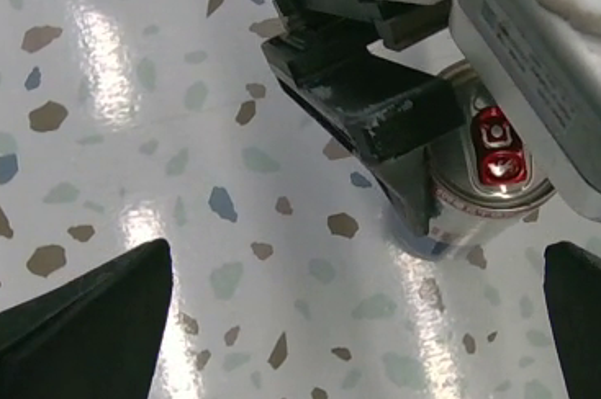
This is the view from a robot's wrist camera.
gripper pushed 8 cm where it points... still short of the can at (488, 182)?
Nope.
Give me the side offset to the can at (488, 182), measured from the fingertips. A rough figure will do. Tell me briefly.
Laterally, the can at (488, 182) lies away from the gripper tips by 4 cm right.
